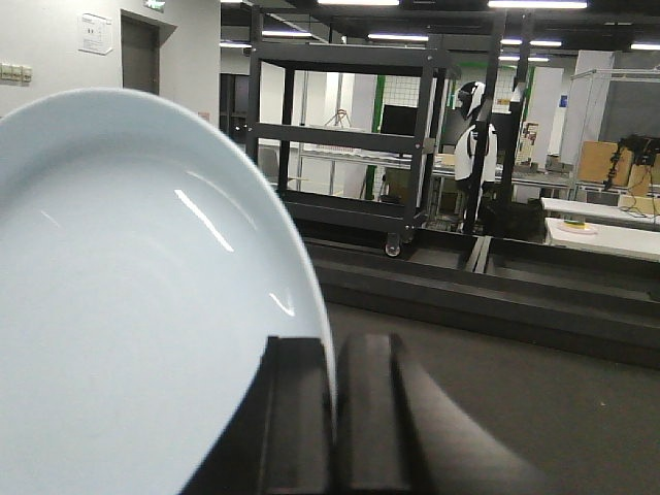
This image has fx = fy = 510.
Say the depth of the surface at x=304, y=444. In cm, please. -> 7.8cm, roughly.
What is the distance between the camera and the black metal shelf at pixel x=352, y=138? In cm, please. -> 174.4cm from the camera.
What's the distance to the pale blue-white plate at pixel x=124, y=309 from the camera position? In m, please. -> 0.166m, roughly.
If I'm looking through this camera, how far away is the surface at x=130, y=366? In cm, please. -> About 16.3cm from the camera.
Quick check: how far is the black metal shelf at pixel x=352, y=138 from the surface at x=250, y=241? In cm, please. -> Close to 162.1cm.
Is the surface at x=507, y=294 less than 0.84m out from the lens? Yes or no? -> no
